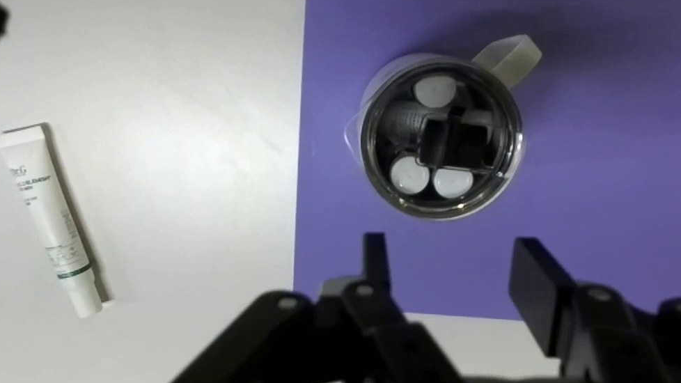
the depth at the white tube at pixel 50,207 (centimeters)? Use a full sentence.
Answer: The white tube at pixel 50,207 sits 37.1 centimeters from the camera.
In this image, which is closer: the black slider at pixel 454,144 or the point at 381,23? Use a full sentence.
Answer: Comparing the black slider at pixel 454,144 with the point at 381,23, the nearer to the camera is the black slider at pixel 454,144.
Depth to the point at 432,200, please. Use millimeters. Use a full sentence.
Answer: From the viewpoint of this photo, the point at 432,200 is 281 millimeters away.
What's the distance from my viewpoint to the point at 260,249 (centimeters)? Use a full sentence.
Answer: Looking through the camera, the point at 260,249 is about 39.2 centimeters away.
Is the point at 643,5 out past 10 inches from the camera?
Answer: yes
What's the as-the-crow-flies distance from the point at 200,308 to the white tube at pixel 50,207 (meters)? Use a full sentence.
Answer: Measured point to point, the point at 200,308 and the white tube at pixel 50,207 are 0.130 meters apart.
